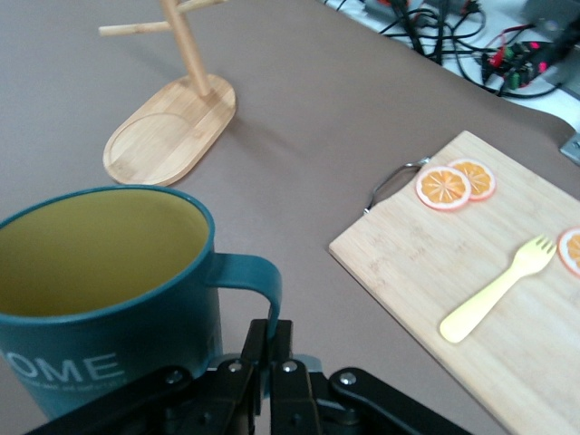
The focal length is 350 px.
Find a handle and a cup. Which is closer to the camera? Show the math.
Handle: pixel (232, 271), depth: about 13.5 cm
Cup: pixel (113, 272), depth: about 17.8 cm
Compare the depths: 13.5 < 17.8
Closer: handle
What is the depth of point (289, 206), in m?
0.427
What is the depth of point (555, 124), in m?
0.446
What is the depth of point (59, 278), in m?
0.161
